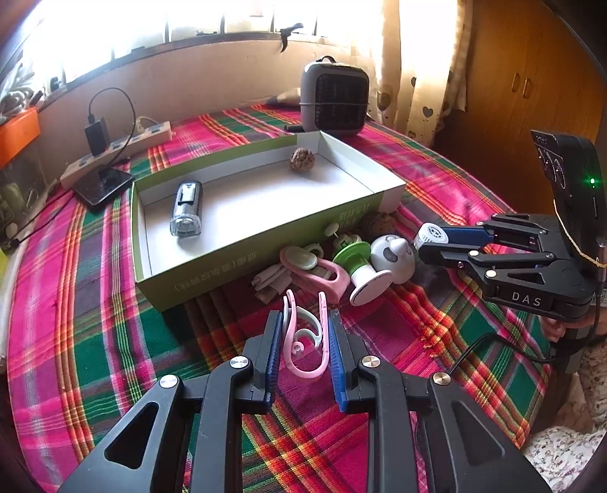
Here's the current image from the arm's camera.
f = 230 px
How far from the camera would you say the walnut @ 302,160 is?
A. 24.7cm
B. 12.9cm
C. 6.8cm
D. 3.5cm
A
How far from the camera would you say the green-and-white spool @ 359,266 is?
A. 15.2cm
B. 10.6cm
A
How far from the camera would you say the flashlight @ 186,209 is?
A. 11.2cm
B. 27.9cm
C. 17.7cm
C
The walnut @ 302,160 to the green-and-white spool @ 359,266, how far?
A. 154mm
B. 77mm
A
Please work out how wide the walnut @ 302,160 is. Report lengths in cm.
2.7cm
